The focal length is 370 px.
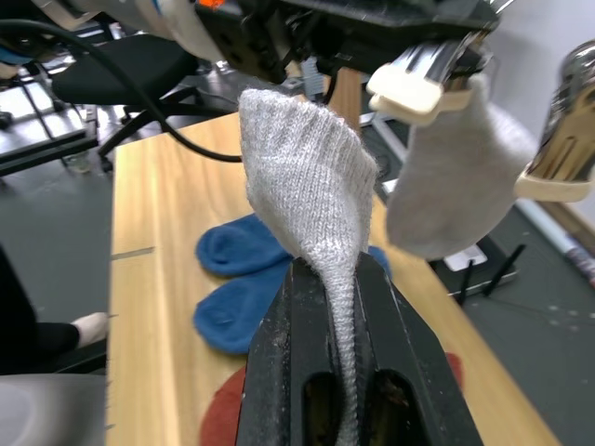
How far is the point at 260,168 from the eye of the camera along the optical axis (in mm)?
89

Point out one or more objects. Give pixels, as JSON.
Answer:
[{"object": "light grey sock", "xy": [446, 177]}]

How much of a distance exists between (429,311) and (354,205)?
0.870 feet

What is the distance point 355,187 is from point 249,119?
1.28 inches

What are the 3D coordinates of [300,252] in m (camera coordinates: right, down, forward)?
(0.001, 0.007, 0.082)

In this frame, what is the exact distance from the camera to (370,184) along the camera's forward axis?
0.331 ft

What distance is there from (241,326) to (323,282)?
10.36 inches

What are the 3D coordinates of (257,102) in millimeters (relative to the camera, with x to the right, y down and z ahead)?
(-10, -30, 92)

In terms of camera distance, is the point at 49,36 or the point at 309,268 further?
the point at 49,36

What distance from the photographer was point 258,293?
0.341 m

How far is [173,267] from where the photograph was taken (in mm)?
398

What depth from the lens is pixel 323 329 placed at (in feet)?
0.208

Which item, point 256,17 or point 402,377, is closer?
point 402,377

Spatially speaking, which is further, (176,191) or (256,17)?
(176,191)

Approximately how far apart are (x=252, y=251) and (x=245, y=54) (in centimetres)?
24.1

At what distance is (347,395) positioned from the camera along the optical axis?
62 mm

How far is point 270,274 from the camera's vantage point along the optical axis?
1.169 ft

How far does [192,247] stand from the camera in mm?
415
